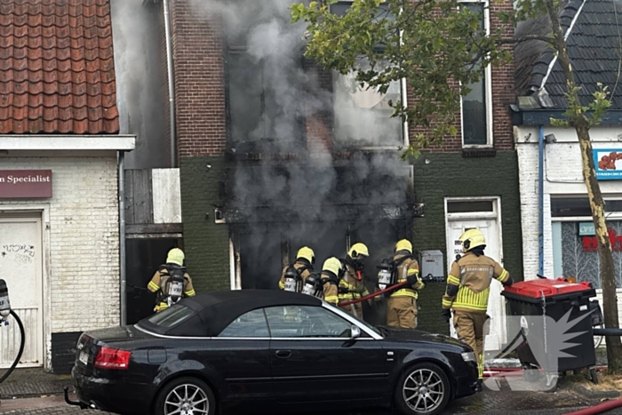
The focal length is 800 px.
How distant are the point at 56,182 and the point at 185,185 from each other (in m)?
1.91

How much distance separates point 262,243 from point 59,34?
457 cm

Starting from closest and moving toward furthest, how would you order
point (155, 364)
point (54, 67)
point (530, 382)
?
point (155, 364) → point (530, 382) → point (54, 67)

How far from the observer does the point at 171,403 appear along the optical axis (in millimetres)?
7570

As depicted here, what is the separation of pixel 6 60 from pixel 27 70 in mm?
364

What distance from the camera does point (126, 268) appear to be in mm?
12148

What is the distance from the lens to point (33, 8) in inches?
506

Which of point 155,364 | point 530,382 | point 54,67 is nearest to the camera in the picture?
point 155,364

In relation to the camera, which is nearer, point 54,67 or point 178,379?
point 178,379

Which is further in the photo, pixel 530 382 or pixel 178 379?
pixel 530 382

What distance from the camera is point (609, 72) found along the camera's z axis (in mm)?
13953

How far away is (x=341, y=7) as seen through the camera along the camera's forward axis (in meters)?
13.2

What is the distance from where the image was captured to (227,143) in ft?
41.1

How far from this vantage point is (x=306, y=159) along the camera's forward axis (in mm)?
12578

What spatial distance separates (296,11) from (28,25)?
16.3 feet

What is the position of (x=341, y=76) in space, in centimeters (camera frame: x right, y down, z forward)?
(50, -215, 1311)

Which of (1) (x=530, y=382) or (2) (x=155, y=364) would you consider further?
(1) (x=530, y=382)

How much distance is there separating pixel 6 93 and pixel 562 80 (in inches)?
356

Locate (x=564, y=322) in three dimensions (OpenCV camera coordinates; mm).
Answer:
(3025, 1367, 9508)

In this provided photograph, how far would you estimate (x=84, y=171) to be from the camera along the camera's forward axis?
1155 centimetres

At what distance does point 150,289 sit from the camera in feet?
36.9

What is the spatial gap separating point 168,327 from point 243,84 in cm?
576

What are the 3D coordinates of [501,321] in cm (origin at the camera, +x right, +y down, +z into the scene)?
(319, 191, 1336)
